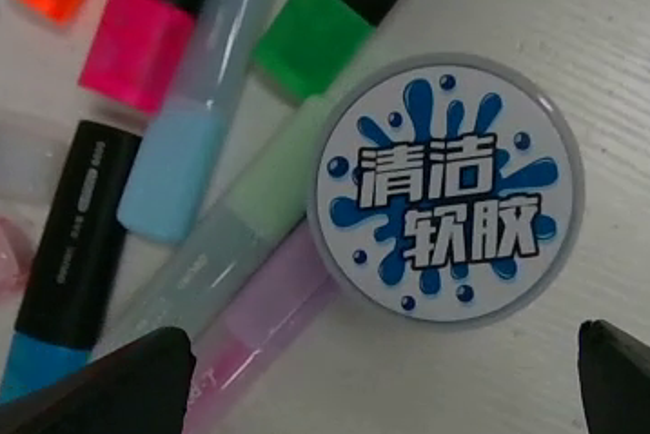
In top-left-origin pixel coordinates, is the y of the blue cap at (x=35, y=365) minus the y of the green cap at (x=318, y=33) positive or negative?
Positive.

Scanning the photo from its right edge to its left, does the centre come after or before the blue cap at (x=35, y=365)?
Before.

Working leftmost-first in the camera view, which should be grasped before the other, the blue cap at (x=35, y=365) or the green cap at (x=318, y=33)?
The blue cap.

